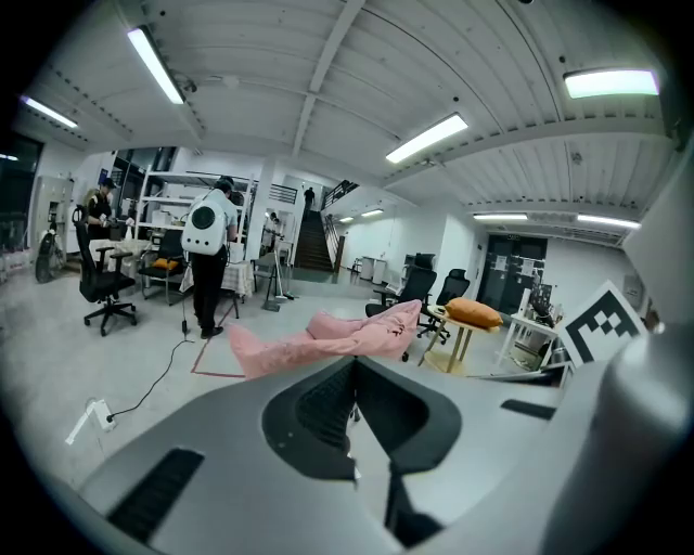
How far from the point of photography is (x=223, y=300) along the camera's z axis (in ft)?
6.831

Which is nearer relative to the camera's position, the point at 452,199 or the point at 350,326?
the point at 350,326

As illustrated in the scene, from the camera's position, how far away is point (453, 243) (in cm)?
350.6

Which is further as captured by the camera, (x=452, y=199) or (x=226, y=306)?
(x=452, y=199)

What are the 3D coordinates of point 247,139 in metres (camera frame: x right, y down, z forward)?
(-1.910, -2.585, 2.217)

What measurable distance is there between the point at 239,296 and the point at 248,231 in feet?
3.821

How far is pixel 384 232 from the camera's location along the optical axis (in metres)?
5.200

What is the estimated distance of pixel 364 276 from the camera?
538.4 centimetres

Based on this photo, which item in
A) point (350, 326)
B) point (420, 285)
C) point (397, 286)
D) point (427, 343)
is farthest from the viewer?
point (397, 286)

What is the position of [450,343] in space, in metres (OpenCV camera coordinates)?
(1.528, 1.003, 2.179)

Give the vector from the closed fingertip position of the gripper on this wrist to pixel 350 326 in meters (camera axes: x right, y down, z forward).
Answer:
(-0.005, 0.217, 0.764)

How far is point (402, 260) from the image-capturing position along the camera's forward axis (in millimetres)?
4387

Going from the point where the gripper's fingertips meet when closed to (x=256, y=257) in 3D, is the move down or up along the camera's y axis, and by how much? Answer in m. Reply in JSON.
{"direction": "up", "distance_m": 0.427}

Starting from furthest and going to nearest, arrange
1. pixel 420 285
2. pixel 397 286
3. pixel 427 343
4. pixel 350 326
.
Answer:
pixel 397 286 > pixel 427 343 > pixel 420 285 > pixel 350 326

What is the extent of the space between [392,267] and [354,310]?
226.7 cm

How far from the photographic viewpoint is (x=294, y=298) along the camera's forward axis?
2.950 m

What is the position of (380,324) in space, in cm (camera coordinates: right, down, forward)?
(8.4, 13.3, 44.8)

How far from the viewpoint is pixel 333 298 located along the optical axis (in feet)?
11.439

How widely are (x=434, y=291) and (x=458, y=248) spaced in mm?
1260

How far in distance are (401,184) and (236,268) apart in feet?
12.013

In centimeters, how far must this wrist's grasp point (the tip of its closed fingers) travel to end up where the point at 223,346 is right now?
171.9

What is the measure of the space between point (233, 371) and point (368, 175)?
3.963 meters

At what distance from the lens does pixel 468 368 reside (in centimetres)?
156.3

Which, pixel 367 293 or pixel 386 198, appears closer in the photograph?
pixel 367 293

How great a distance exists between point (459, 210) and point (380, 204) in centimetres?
251.9

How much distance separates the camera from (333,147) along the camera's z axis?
8.277 ft

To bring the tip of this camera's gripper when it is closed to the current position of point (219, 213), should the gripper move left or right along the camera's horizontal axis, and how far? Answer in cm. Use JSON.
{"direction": "left", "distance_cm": 103.0}
